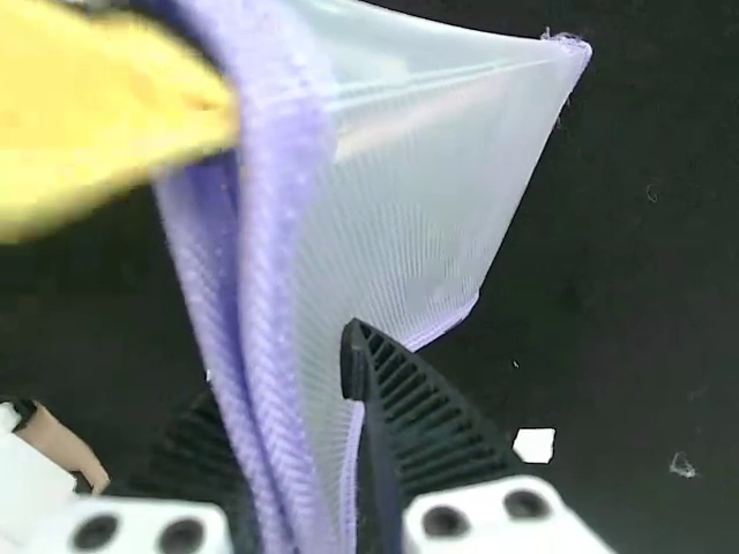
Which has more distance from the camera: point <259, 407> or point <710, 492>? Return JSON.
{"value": "point <710, 492>"}
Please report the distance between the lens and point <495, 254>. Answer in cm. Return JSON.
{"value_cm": 25.6}
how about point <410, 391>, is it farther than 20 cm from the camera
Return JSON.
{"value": false}
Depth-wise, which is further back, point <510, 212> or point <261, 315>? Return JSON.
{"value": "point <510, 212>"}
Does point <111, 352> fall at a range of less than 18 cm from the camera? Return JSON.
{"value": false}
